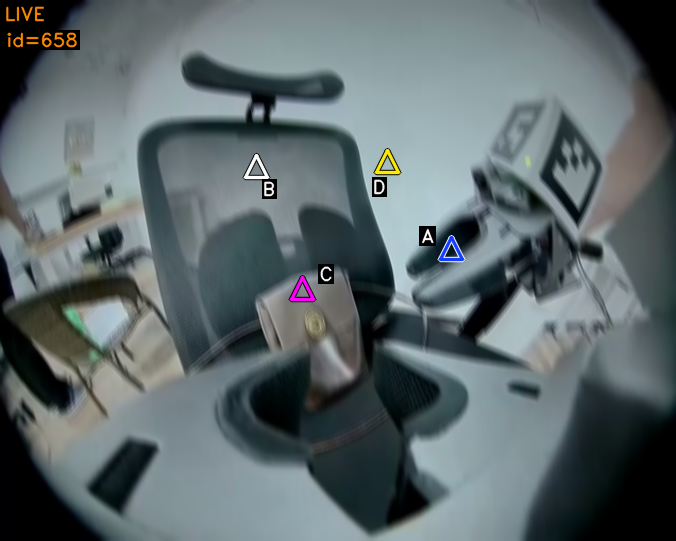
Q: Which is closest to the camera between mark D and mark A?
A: mark A
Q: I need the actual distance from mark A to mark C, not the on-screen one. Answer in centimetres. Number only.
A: 20.1
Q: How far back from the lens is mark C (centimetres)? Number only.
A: 23.6
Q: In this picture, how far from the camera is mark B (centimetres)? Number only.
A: 25.7
